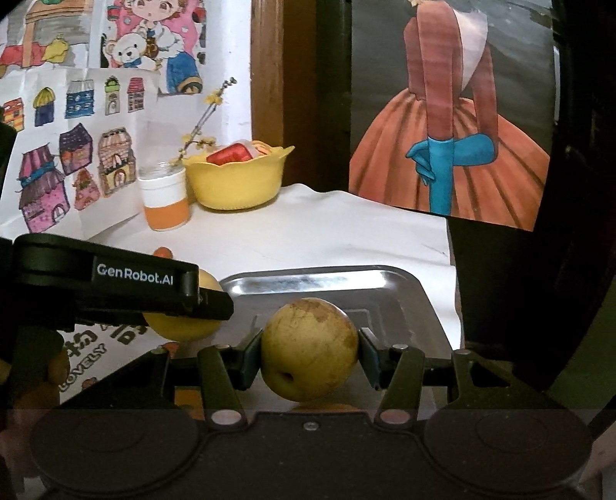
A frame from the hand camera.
**Question:** Estimate the round tan fruit @ (308, 342)'s real width, not how big it looks in the image.
**Answer:** 4.1 centimetres

**Question:** Tell me the distance from the viewpoint to the round tan fruit @ (308, 342).
**Answer:** 11.1 centimetres

